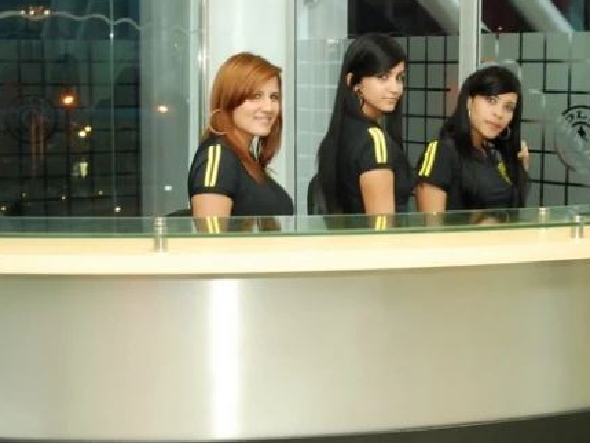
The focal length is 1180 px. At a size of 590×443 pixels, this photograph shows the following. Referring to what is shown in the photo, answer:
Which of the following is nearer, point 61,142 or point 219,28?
point 61,142

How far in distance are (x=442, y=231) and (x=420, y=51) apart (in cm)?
410

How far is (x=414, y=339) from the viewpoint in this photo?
2925 mm

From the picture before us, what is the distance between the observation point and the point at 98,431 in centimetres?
285

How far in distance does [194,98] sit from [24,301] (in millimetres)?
4685

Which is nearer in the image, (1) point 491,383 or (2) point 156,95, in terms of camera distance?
(1) point 491,383

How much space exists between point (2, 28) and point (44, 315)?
2.75 meters

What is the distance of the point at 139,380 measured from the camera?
2.83 metres

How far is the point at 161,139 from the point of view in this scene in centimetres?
687

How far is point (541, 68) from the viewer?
6.05 meters

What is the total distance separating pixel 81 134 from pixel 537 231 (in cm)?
349

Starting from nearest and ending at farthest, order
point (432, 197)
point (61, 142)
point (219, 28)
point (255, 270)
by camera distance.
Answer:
1. point (255, 270)
2. point (432, 197)
3. point (61, 142)
4. point (219, 28)

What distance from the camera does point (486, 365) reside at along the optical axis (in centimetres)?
300

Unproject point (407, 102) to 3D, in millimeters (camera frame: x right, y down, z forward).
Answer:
(671, -708, 6956)

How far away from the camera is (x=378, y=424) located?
295 centimetres

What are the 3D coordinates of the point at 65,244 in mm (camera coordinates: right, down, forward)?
(-530, 52, 2735)

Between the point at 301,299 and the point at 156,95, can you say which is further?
the point at 156,95

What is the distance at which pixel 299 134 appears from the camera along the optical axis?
783 cm

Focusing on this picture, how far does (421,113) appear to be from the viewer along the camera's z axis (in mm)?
6867

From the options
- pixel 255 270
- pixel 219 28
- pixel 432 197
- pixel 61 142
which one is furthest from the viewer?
pixel 219 28

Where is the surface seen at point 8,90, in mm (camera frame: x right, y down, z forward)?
(-1281, -589, 5290)

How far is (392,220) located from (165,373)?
0.66 metres

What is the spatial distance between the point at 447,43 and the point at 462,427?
3918 mm
